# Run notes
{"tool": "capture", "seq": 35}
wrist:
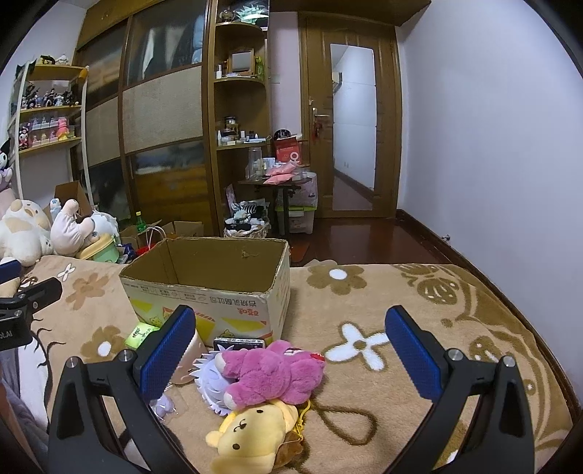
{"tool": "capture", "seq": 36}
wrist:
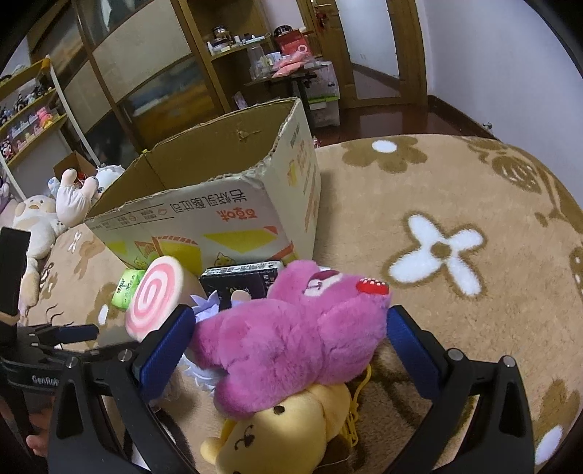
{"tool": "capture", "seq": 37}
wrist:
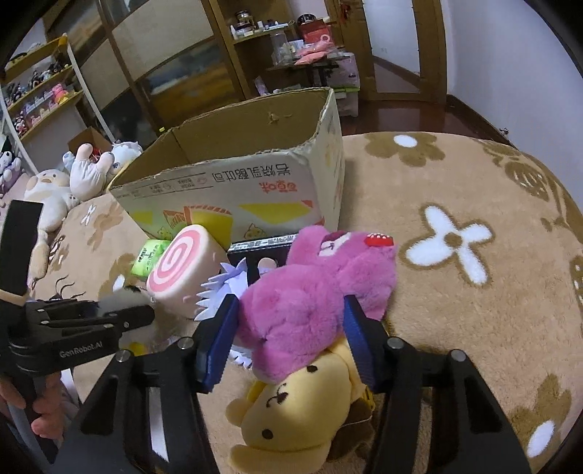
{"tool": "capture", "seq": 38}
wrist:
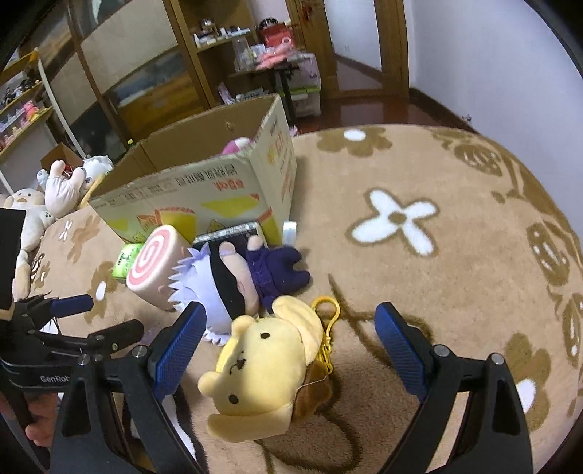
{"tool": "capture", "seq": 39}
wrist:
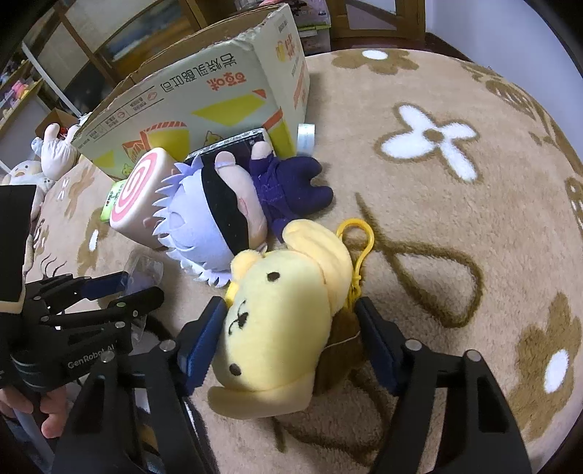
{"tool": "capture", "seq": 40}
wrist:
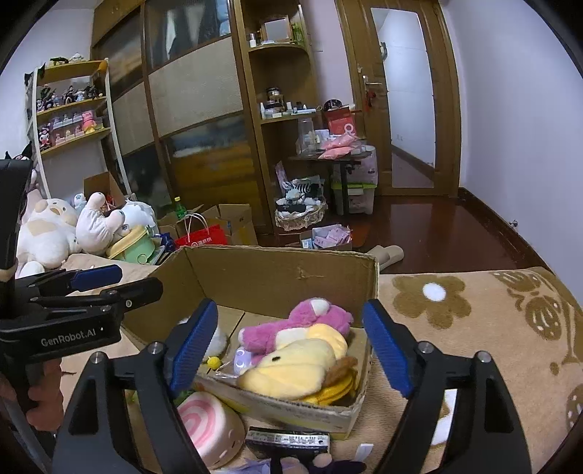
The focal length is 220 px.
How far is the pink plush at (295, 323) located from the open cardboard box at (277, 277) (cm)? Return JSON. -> {"answer_cm": 5.7}
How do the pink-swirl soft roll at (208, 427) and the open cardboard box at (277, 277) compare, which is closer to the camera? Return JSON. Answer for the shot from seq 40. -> {"answer": "pink-swirl soft roll"}
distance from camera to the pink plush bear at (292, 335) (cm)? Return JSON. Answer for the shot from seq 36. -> {"answer_cm": 9.1}
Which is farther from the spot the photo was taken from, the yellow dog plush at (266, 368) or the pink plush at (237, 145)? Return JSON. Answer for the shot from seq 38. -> {"answer": "pink plush"}
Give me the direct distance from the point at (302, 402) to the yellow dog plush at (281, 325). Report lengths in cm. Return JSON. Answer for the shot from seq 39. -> {"answer_cm": 3.9}
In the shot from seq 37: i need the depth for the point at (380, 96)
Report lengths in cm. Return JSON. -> {"answer_cm": 143.3}
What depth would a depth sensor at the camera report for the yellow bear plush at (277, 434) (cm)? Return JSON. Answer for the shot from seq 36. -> {"answer_cm": 8.0}
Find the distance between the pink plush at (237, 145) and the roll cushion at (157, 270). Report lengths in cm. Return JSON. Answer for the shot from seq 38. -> {"answer_cm": 17.3}
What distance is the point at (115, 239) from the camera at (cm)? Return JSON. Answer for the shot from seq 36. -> {"answer_cm": 18.5}
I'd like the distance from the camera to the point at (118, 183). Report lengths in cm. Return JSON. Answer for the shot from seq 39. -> {"answer_cm": 19.8}
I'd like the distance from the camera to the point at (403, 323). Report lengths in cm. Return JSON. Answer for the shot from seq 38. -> {"answer_cm": 8.4}
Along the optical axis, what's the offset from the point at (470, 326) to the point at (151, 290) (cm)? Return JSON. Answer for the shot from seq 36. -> {"answer_cm": 4.1}
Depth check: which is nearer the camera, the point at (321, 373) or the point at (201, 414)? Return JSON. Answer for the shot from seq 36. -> {"answer": "point at (321, 373)"}
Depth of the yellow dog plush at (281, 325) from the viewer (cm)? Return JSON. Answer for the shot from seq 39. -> {"answer_cm": 8.8}
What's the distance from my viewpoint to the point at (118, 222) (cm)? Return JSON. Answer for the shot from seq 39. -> {"answer_cm": 13.6}
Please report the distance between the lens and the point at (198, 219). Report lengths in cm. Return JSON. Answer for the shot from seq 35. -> {"answer_cm": 145.4}
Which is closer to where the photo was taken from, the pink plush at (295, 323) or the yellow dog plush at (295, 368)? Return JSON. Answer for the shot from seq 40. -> {"answer": "yellow dog plush"}
